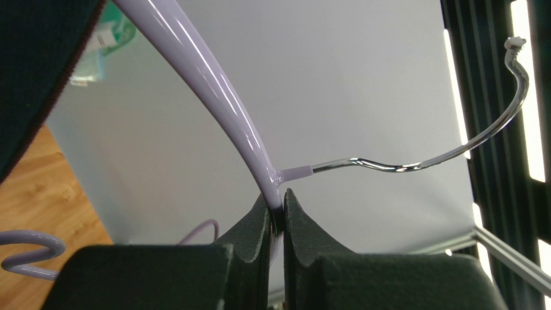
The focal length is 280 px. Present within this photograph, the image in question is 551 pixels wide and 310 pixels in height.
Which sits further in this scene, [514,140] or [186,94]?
[514,140]

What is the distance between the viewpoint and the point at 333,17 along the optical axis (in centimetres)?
62.4

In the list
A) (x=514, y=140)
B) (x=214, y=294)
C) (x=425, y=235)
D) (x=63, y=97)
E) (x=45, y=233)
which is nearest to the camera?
(x=214, y=294)

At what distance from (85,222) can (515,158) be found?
8.542ft

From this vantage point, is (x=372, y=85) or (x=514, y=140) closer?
(x=372, y=85)

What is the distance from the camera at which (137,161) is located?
2.281ft

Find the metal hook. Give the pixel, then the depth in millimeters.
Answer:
[414,165], 688 millimeters

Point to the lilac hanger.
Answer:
[213,83]

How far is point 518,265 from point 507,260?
0.031m

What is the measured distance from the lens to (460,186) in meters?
0.736

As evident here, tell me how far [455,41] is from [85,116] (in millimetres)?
2700

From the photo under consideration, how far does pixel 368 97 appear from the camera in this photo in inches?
26.38

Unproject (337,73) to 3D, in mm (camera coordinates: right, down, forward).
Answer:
(137, -198, 655)

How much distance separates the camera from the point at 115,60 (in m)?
0.635

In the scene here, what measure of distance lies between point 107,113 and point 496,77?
2.666 m

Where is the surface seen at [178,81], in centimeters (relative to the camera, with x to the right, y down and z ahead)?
(-23.7, -18.0, 65.3)

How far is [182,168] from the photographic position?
70.5cm

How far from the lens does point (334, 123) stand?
26.95 inches

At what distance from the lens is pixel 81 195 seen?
660 millimetres
